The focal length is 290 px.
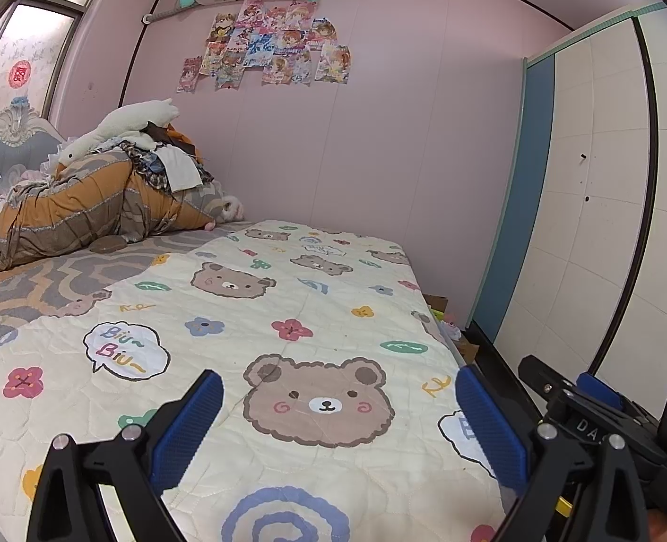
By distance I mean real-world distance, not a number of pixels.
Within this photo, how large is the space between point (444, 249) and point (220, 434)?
1.778 meters

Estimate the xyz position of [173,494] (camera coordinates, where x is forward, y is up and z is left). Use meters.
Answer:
(0.190, -0.217, 0.162)

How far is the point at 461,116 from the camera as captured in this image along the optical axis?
154.2 centimetres

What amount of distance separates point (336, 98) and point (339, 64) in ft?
0.830

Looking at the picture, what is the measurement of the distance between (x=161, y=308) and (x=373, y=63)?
71.15 inches

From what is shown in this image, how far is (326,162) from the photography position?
1.722m

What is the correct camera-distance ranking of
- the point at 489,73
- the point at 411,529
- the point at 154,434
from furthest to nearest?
the point at 489,73 → the point at 411,529 → the point at 154,434

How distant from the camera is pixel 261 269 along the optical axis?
897mm

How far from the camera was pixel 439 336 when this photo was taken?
67.3 centimetres

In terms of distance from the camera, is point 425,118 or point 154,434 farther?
point 425,118

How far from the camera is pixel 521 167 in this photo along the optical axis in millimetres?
1481

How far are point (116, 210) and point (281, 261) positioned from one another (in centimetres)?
75.4

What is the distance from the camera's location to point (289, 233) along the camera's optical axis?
5.012 ft

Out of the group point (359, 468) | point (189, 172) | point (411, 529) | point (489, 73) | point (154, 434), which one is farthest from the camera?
point (489, 73)

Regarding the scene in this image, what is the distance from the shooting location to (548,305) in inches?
42.71

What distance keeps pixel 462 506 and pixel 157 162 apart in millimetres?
1514

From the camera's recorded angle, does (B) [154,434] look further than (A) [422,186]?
No

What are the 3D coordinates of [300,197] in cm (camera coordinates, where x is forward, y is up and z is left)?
(179.8, 46.6, 20.7)

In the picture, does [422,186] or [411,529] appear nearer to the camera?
[411,529]

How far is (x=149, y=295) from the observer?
593 mm

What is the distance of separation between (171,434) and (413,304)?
2.780 ft

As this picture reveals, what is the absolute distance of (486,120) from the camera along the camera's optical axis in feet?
5.004

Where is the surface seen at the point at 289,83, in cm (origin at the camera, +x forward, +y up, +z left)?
(158.0, 121.2, 28.6)
